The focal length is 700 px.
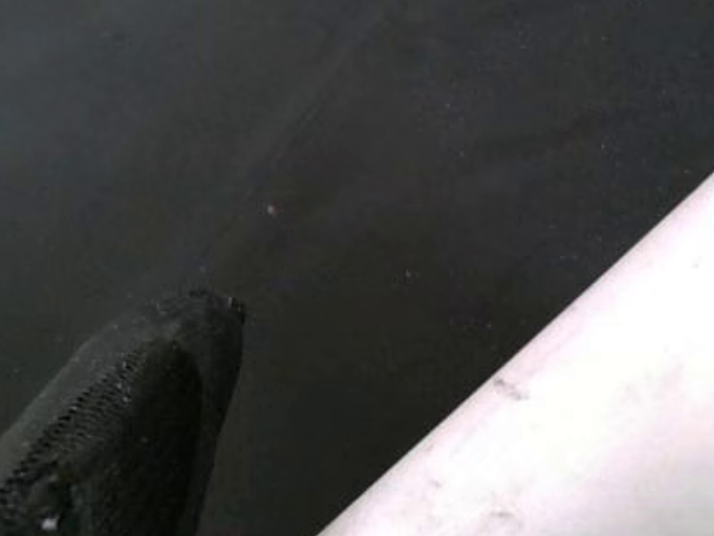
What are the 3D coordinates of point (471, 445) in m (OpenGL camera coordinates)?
(0.011, -0.017, -0.070)

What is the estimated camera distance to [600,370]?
0.218 ft

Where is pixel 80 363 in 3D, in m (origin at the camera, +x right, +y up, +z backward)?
(-0.029, -0.010, -0.076)

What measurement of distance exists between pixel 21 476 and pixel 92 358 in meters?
0.016

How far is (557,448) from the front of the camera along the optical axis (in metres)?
0.065

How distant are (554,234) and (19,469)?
0.101 meters

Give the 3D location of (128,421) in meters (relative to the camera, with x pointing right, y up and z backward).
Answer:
(-0.022, -0.015, -0.070)

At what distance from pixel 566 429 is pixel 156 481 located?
0.042 m

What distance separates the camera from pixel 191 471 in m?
0.082

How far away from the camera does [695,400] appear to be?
0.062 m

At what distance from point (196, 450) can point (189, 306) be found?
18 mm

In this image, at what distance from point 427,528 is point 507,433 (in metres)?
0.012

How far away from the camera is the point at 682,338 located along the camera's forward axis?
64 mm

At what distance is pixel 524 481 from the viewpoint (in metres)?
0.065

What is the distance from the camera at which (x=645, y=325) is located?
0.217 feet

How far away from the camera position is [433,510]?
68 millimetres

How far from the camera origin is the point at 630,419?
0.208 feet
